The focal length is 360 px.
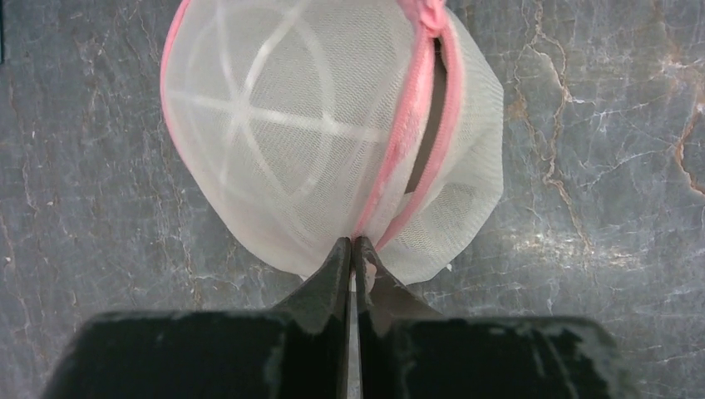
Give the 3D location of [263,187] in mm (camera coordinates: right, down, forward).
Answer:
(-40, -6, 152)

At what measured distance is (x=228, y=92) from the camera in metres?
0.147

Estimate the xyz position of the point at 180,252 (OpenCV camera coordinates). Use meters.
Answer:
(-0.140, 0.041, 0.283)

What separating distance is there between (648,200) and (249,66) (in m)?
0.223

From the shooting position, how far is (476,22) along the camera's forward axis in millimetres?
211

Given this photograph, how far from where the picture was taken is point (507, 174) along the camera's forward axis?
0.218 m

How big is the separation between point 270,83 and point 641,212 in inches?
8.41

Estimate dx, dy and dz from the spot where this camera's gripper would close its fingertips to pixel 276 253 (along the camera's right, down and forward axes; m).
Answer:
(-0.038, 0.007, 0.026)

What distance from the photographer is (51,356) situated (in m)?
0.333

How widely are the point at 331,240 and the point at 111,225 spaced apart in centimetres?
24.2

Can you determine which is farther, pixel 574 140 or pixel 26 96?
pixel 26 96

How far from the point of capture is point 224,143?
0.154 m

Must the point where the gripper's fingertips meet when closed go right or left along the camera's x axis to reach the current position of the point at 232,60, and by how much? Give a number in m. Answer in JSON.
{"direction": "left", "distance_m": 0.049}

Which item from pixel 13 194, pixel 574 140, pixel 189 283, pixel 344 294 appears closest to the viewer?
pixel 344 294

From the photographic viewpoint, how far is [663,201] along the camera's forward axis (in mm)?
201

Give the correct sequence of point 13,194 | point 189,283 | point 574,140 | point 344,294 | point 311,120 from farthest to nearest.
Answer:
point 13,194 → point 189,283 → point 574,140 → point 311,120 → point 344,294

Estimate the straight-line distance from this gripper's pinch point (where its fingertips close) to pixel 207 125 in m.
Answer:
0.082

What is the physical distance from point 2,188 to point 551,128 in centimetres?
44.5

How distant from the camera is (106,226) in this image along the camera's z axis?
297 mm

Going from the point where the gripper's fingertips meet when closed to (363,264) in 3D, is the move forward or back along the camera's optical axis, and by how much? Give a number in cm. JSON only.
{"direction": "back", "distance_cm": 4.0}

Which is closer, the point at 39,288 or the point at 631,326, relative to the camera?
the point at 631,326

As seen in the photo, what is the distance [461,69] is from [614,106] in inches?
5.64

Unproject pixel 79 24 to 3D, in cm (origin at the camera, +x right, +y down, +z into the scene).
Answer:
(-21.6, -13.6, 27.6)

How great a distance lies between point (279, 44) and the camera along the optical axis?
0.444 feet

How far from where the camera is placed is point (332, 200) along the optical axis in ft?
0.467

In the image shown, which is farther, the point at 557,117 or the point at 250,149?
the point at 557,117

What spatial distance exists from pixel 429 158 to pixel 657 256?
0.176 meters
